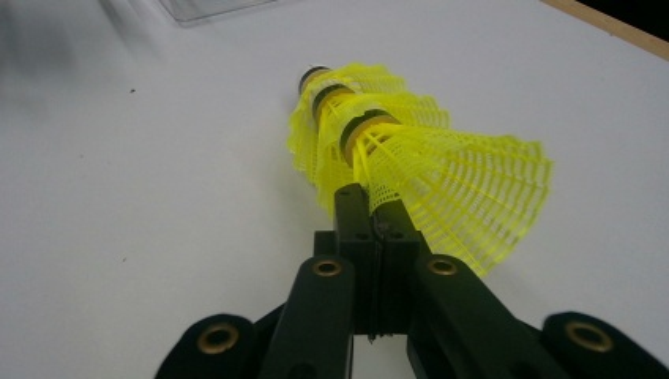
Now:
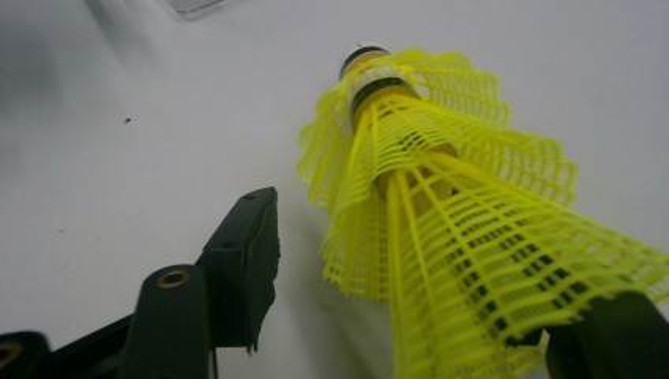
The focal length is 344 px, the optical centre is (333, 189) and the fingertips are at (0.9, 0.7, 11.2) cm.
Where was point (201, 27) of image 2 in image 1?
[194, 33]
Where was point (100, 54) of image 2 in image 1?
[109, 44]
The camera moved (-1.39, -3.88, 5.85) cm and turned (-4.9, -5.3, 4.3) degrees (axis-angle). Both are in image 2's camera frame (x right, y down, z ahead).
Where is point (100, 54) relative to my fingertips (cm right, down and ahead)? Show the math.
Match in image 1: (109, 44)
Lens distortion: small
Corrected for the turn = (109, 44) rotated by (4.9, 5.3, -4.3) degrees = (134, 33)
Parallax in x = 134 - 100 = 34 px
Pixels from centre = 134 - 333 = -199 px
Depth = (focal length * move right - pixels from centre * move ahead) / parallax = (344 * (-1.39) - (-199) * 5.85) / 34 = (-478.16 - (-1164.15)) / 34 = 685.99 / 34 = 20.2 cm
Right of the camera ~ -13.9 cm
Down from the camera ~ -8.0 cm
From the fingertips = (right, down, depth) - fingertips = (-13.9, -8.0, 20.2) - (0.9, 0.7, 11.2) = (-14.8, -8.7, 9.0) cm
Between the fingers? no
